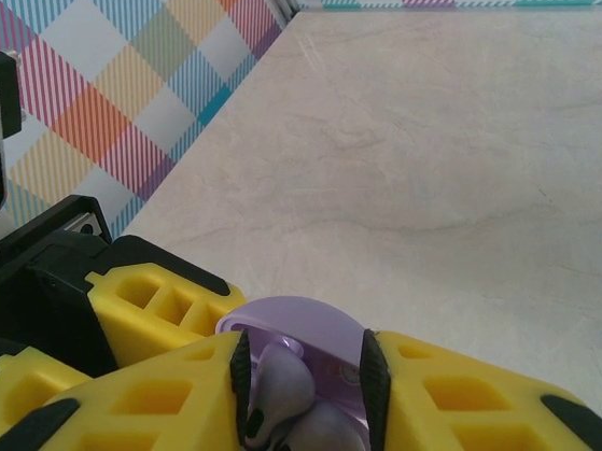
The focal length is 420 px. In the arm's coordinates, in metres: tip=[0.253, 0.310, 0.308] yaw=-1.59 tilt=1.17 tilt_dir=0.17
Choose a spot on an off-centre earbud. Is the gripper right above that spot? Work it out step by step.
Off-centre earbud: at (284, 386)
Where the gripper would land: (314, 359)
Gap right in the image ≈ -0.007 m
Gap up in the image ≈ -0.005 m
Image right, in the arm's axes = (cos(yaw), sin(yaw)) = (cos(-1.59), sin(-1.59)) = (-0.019, -1.000)
Image up, in the arm's axes = (-sin(yaw), cos(yaw)) = (1.000, -0.019)
Move = gap right × image right + gap up × image up = -0.007 × (-0.019, -1.000) + (-0.005) × (1.000, -0.019) = (-0.005, 0.007) m
Goal = tip + move = (0.253, 0.310) + (-0.005, 0.007) = (0.248, 0.317) m
Distance to move = √((-0.005)² + 0.007²) = 0.009 m
Lined up (within 0.02 m)? 0.009 < 0.02, so yes
